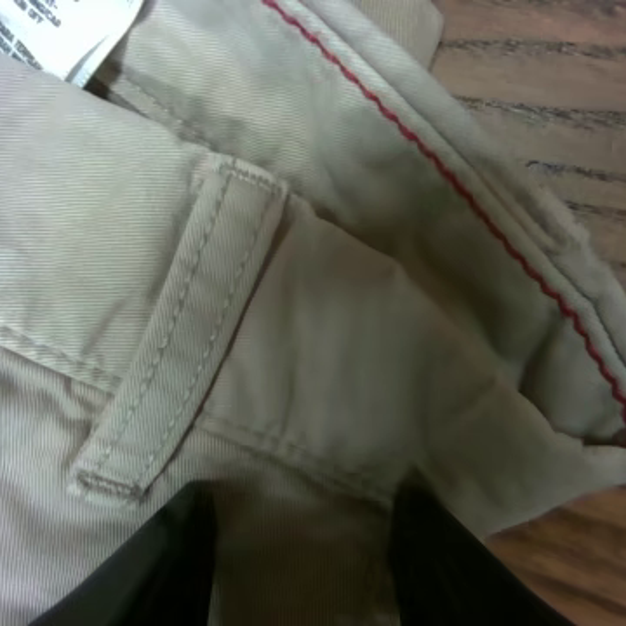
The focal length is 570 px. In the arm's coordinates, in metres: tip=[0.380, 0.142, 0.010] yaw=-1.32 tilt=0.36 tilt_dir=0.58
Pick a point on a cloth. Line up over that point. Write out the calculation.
Cloth: at (233, 284)
Spot straight below the gripper: (303, 506)
Gap right in the image ≈ -0.013 m
Gap up in the image ≈ 0.039 m
Image right, in the arm's axes = (cos(yaw), sin(yaw)) = (cos(-1.32), sin(-1.32)) = (0.248, -0.969)
Image up, in the arm's axes = (-sin(yaw), cos(yaw)) = (0.969, 0.248)
Move = gap right × image right + gap up × image up = -0.013 × (0.248, -0.969) + 0.039 × (0.969, 0.248) = (0.035, 0.022) m
Target = tip + move = (0.380, 0.142) + (0.035, 0.022) = (0.415, 0.164) m
Distance to move = √(0.035² + 0.022²) = 0.041 m
Already lined up (within 0.02 m)? 0.041 ≥ 0.02, so no
